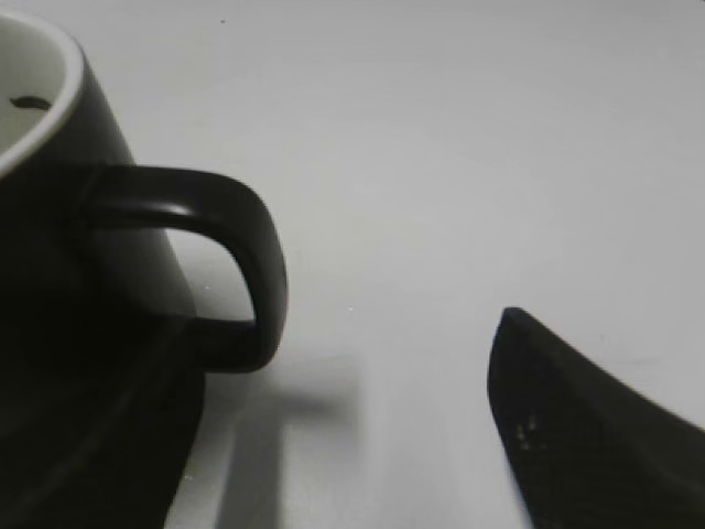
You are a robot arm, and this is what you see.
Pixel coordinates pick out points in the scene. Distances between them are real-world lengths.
The distance from the spot at pixel 451,194 to the spot at pixel 531,338 is 4.2 in.
From where the picture was taken, the spot at pixel 531,338 is about 4.1 in away.
Between the spot at pixel 32,441 and the spot at pixel 173,69, the one closer to the camera is the spot at pixel 32,441.
Measured in 3D, the distance from the spot at pixel 234,187 to the spot at pixel 672,429 is 3.1 in.
Relative to the camera, the spot at pixel 234,187 sits at a depth of 3.9 in.
Between the spot at pixel 451,194 and the spot at pixel 203,306, the nearer to the camera turns out to be the spot at pixel 203,306.
The real-world distance between the spot at pixel 32,441 and the spot at pixel 203,306 is approximately 3.7 in.
